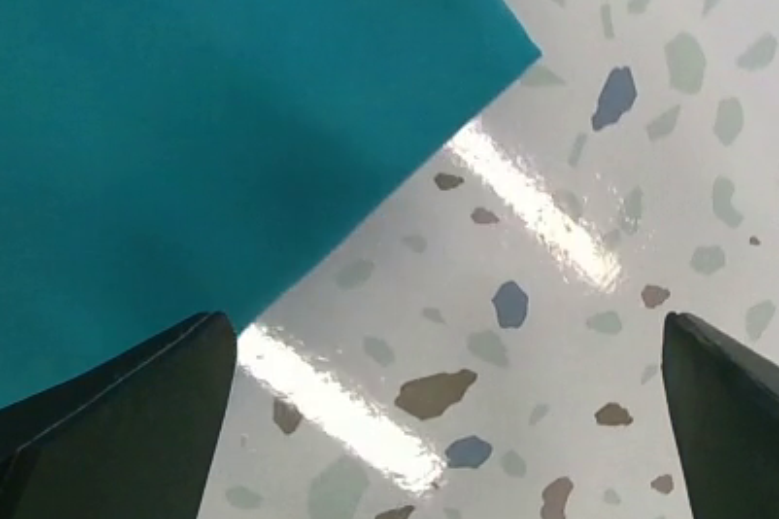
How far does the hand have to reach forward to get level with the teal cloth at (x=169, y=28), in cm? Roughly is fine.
6
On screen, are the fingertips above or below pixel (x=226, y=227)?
below
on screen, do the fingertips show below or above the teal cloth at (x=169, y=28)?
below
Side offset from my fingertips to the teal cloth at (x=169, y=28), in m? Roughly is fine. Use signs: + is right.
-0.06
